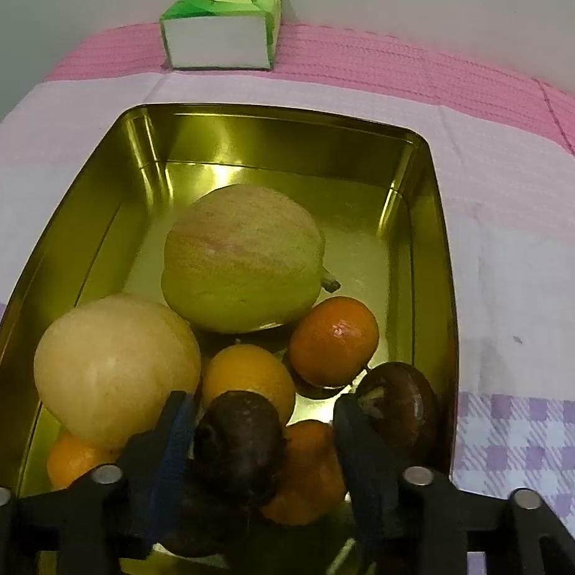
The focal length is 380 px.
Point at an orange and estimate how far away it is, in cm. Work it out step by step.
Position in the image: (336, 340)
Opposite edges: (300, 376), (368, 308)
Span in pixels = sqrt((368 - 300)**2 + (376 - 308)**2) = 96 px
Physical span ~ 3.8 cm
Distance = focal length * physical span / span in pixels = 380 * 3.8 / 96 = 15.0 cm
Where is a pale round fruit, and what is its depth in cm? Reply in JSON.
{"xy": [111, 359], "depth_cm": 11.5}
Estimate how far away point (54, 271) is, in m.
0.16
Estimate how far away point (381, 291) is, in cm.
18.7
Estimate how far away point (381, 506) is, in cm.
6.6
